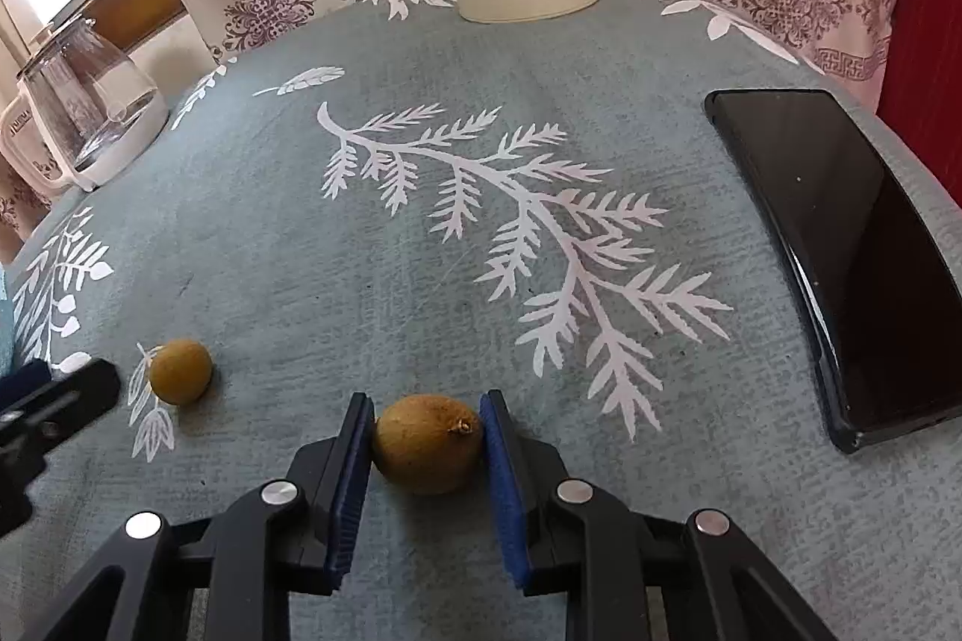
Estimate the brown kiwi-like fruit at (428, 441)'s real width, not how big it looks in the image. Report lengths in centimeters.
Maybe 2.6 cm.
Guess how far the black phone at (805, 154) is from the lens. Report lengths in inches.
5.1 in or so.
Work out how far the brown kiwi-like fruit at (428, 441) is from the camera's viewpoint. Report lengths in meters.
Around 0.104 m.
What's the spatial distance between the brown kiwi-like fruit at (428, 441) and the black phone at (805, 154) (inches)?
Around 6.9 in.
